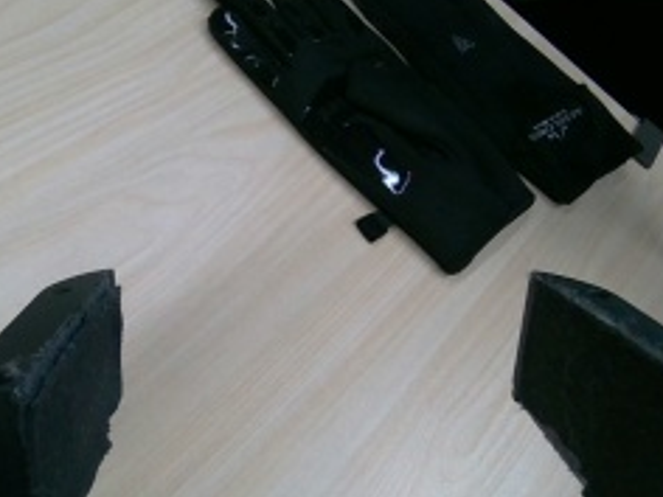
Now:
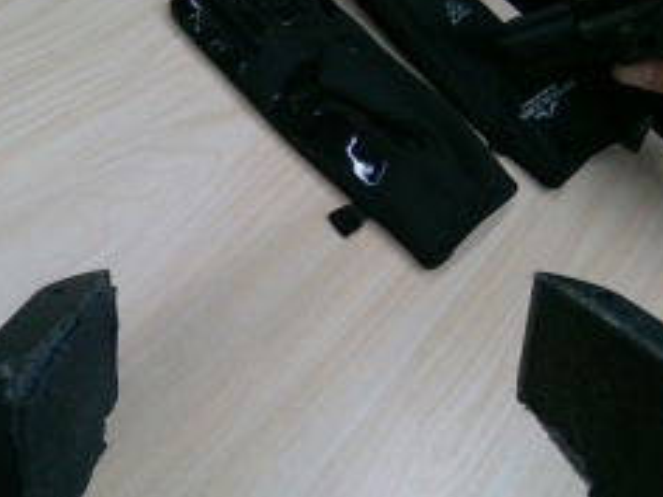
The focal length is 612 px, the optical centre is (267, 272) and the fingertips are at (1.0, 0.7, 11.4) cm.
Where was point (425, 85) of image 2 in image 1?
[446, 102]
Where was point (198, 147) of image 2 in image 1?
[234, 155]
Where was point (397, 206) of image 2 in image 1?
[420, 214]
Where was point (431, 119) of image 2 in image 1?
[453, 133]
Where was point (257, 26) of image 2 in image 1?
[289, 43]
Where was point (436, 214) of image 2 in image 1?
[457, 223]
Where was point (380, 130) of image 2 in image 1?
[405, 142]
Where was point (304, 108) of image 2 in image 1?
[334, 120]
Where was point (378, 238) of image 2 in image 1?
[401, 245]
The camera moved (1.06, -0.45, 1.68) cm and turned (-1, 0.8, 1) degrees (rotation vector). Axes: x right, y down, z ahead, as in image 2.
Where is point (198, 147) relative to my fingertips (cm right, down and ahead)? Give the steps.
Same point in image 1: (234, 155)
Lens distortion: small
Without the rotation = (234, 155) rotated by (1, -0.8, -1) degrees = (223, 144)
Disparity in x = 223 − 198 = 25 px
Pixels from centre = 223 − 267 = -44 px
Depth = (focal length × move right − pixels from centre × move ahead) ÷ disparity = (612 × 1.06 − (-44) × 1.68) ÷ 25 = (648.72 − (-73.92)) ÷ 25 = 722.64 ÷ 25 = 28.9 cm
Right of the camera = (x − centre x) × depth ÷ focal length = (198 − 267) × 28.9 ÷ 612 = -3.3 cm
Down from the camera = (y − centre y) × depth ÷ focal length = (147 − 272) × 28.9 ÷ 612 = -5.9 cm
Offset = (right, down, depth) − fingertips = (-3.3, -5.9, 28.9) − (1.0, 0.7, 11.4) = (-4.3, -6.6, 17.5) cm
Between the fingers? no
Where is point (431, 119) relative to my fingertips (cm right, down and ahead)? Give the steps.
Same point in image 1: (453, 133)
Lens distortion: small
Without the rotation = (453, 133) rotated by (1, -0.8, -1) degrees = (442, 119)
Disparity in x = 442 − 431 = 11 px
Pixels from centre = 442 − 267 = 175 px
Depth = (focal length × move right − pixels from centre × move ahead) ÷ disparity = (612 × 1.06 − 175 × 1.68) ÷ 11 = (648.72 − 294) ÷ 11 = 354.72 ÷ 11 = 32.2 cm
Right of the camera = (x − centre x) × depth ÷ focal length = (431 − 267) × 32.2 ÷ 612 = 8.6 cm
Down from the camera = (y − centre y) × depth ÷ focal length = (119 − 272) × 32.2 ÷ 612 = -8.1 cm
Offset = (right, down, depth) − fingertips = (8.6, -8.1, 32.2) − (1.0, 0.7, 11.4) = (7.6, -8.8, 20.8) cm
Between the fingers? no
